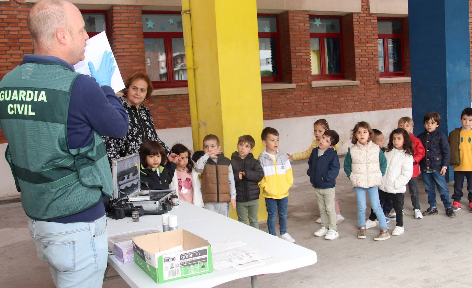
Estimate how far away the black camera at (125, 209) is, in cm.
306.1
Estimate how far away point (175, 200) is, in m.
3.307
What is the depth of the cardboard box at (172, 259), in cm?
182.1
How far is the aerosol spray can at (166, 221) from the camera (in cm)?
245.7
